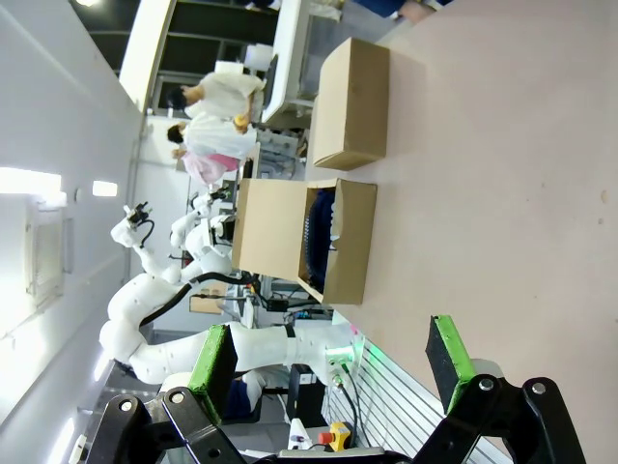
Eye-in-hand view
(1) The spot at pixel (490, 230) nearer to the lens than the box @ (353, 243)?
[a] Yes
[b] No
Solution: a
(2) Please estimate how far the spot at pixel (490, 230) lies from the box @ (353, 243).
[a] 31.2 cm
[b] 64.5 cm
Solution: a
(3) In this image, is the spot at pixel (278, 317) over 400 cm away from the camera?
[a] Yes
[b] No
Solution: b
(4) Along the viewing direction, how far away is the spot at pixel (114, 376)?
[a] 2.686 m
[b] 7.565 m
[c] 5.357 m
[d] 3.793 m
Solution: d
